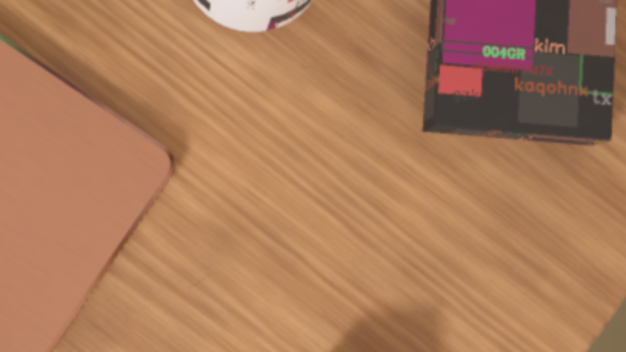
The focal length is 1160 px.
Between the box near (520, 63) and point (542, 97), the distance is 0.017 metres.
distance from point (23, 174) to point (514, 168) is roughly 0.219 metres
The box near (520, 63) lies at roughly 0.505 metres from the camera.
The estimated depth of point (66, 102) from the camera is 0.499 metres.
